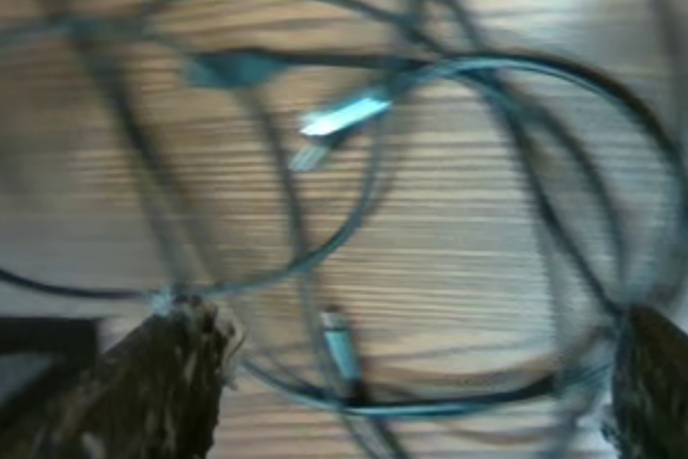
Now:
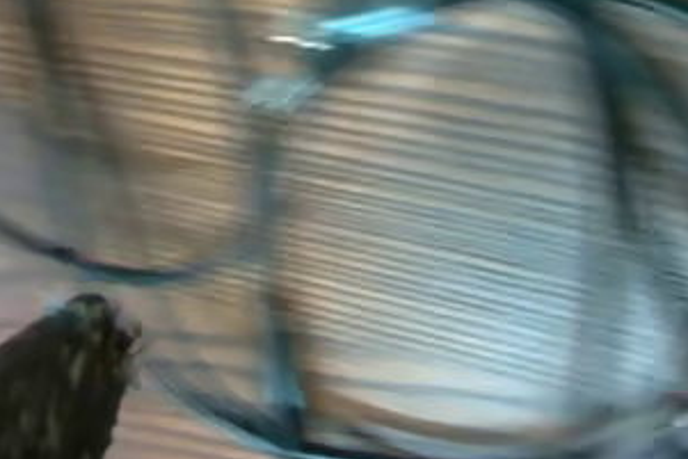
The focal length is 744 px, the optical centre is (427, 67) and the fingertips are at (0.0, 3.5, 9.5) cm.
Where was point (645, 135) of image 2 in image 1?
[540, 146]
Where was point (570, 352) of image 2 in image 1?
[534, 303]
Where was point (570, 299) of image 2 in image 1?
[523, 266]
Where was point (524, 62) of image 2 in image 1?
[458, 114]
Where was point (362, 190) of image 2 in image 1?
[370, 218]
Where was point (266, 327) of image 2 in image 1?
[325, 329]
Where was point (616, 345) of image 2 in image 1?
[563, 293]
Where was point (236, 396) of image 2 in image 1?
[312, 382]
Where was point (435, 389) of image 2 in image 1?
[449, 350]
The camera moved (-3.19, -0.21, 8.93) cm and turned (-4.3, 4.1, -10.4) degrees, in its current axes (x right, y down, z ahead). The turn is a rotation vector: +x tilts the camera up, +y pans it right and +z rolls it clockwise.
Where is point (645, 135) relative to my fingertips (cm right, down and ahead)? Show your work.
Same point in image 1: (540, 146)
Lens distortion: small
With the camera's turn undone = (540, 146) rotated by (4.3, -4.1, 10.4) degrees = (475, 104)
Disparity in x = 475 - 645 = -170 px
Pixels from centre = 475 - 427 = 48 px
Depth = (focal length * move right - pixels from centre * move ahead) / disparity = (744 * (-3.19) - 48 * 8.93) / (-170) = (-2373.36 - 428.64) / (-170) = -2802 / (-170) = 16.5 cm
Right of the camera = (x - centre x) * depth / focal length = (645 - 427) * 16.5 / 744 = 4.8 cm
Down from the camera = (y - centre y) * depth / focal length = (135 - 67) * 16.5 / 744 = 1.5 cm
Offset = (right, down, depth) - fingertips = (4.8, 1.5, 16.5) - (0.0, 3.5, 9.5) = (4.8, -2.0, 7.0) cm
Would the fingertips close on that exact spot? no
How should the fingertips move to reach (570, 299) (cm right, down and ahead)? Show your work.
Same point in image 1: (523, 266)
Lens distortion: small
With the camera's turn undone = (523, 266) rotated by (4.3, -4.1, 10.4) degrees = (437, 216)
Disparity in x = 437 - 570 = -133 px
Pixels from centre = 437 - 427 = 10 px
Depth = (focal length * move right - pixels from centre * move ahead) / disparity = (744 * (-3.19) - 10 * 8.93) / (-133) = (-2373.36 - 89.3) / (-133) = -2462.66 / (-133) = 18.5 cm
Right of the camera = (x - centre x) * depth / focal length = (570 - 427) * 18.5 / 744 = 3.6 cm
Down from the camera = (y - centre y) * depth / focal length = (299 - 67) * 18.5 / 744 = 5.8 cm
Offset = (right, down, depth) - fingertips = (3.6, 5.8, 18.5) - (0.0, 3.5, 9.5) = (3.6, 2.3, 9.0) cm
Would the fingertips close on that exact spot? no
